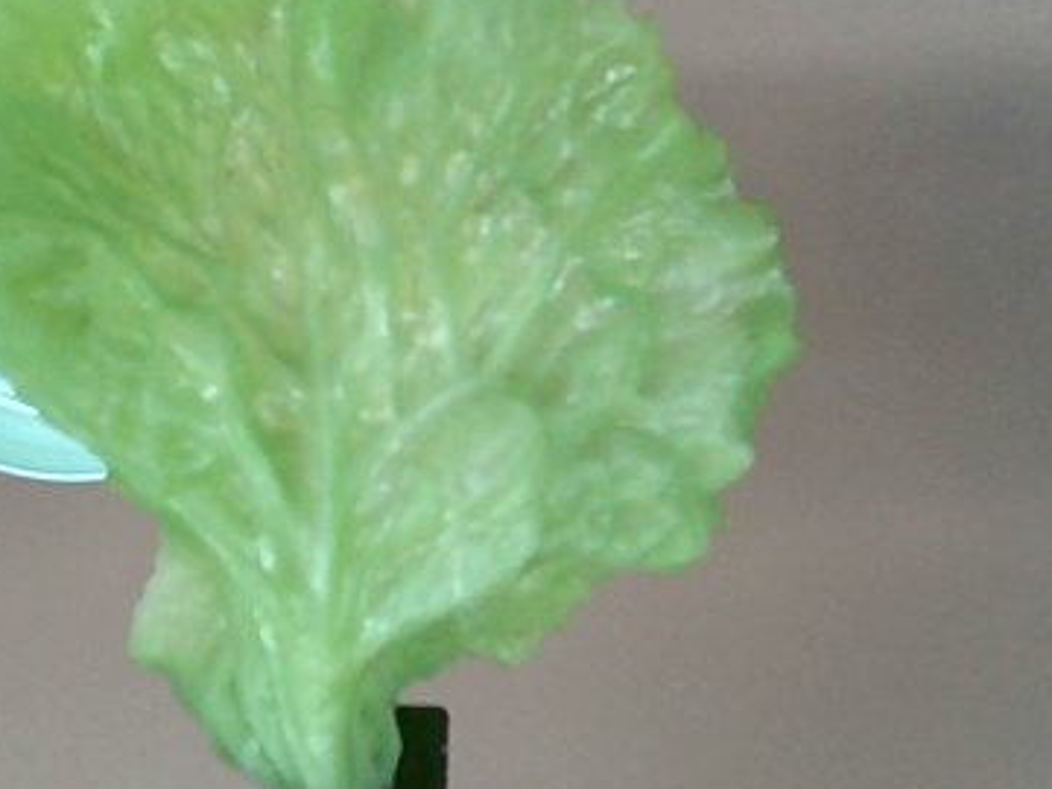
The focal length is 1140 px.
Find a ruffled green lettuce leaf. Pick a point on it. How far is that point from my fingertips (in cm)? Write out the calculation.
Where the fingertips would meet: pixel (382, 776), depth ~ 16.4 cm
Ruffled green lettuce leaf: pixel (319, 346), depth ~ 13.7 cm
Ahead = object depth - fingertip depth = 13.7 - 16.4 = -2.7 cm
Right of the fingertips ~ -0.6 cm
Down from the fingertips ~ -6.2 cm
Total distance = sqrt(ahead**2 + right**2 + down**2) = sqrt((-2.7)**2 + (-0.6)**2 + (-6.2)**2) = 6.8 cm
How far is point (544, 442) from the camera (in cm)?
14.0
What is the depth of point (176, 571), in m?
0.14
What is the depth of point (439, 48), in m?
0.14
